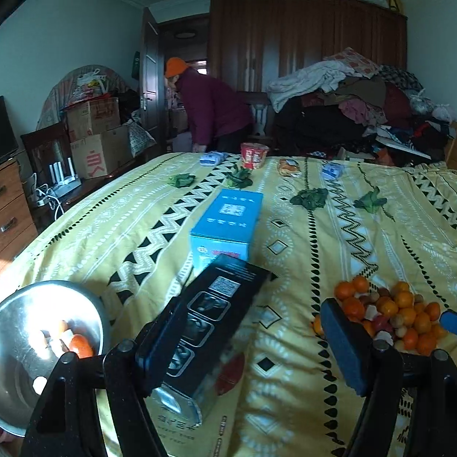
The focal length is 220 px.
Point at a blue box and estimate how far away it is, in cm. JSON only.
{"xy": [225, 229], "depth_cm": 30.8}
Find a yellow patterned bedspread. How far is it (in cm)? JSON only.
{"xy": [438, 237], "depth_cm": 59.2}
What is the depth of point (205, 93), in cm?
105.9
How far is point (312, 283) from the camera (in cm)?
43.8
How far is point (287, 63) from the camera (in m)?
1.514
